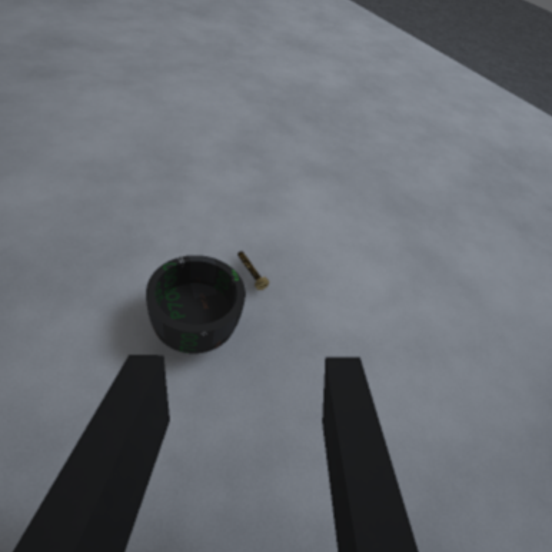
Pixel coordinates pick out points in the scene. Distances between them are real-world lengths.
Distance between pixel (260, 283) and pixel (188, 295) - 0.037 m
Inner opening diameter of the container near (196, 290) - 0.036 m
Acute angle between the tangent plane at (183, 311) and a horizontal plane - 0 deg
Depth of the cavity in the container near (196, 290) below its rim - 0.015 m
